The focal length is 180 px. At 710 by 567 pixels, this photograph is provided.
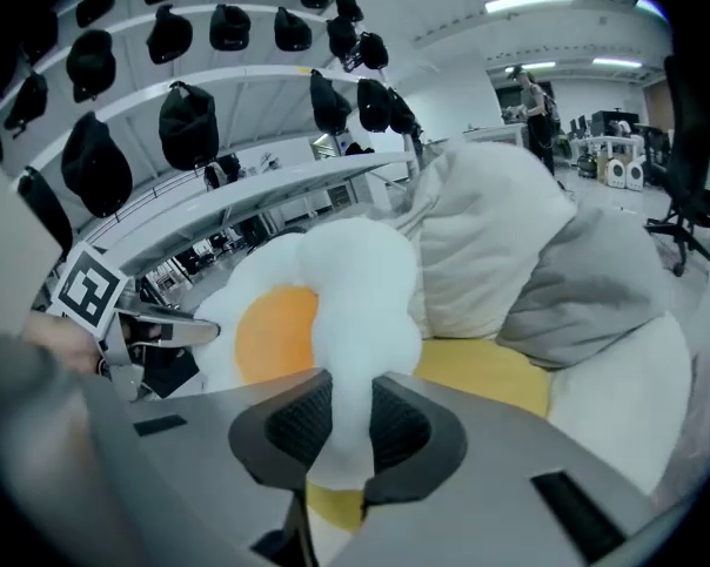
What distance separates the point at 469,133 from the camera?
126.9 centimetres

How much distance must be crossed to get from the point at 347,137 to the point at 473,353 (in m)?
1.388

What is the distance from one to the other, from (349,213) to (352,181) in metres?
1.208

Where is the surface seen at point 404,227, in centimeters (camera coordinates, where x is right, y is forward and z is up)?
(7.0, 23.8, 7.8)

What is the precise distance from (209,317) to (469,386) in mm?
378

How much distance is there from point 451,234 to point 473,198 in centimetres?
4.8

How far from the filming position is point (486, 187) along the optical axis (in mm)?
160

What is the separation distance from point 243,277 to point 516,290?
39.9cm

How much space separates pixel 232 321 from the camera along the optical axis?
197 mm

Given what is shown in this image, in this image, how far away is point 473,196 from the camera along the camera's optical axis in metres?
0.172

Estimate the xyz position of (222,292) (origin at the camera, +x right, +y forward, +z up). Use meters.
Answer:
(-0.190, 0.222, -0.014)

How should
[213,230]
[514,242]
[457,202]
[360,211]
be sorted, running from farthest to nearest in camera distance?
[213,230]
[360,211]
[457,202]
[514,242]

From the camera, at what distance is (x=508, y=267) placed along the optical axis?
0.563 ft

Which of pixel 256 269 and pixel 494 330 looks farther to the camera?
pixel 494 330

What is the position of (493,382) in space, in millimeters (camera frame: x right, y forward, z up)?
(202, 204, -144)

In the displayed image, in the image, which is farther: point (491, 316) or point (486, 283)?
point (491, 316)

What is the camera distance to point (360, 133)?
109.5 centimetres

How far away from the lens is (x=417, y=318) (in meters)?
0.287

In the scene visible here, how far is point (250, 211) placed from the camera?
35.07 inches

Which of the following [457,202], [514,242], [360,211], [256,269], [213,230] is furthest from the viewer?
[213,230]

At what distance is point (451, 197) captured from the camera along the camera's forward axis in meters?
0.190
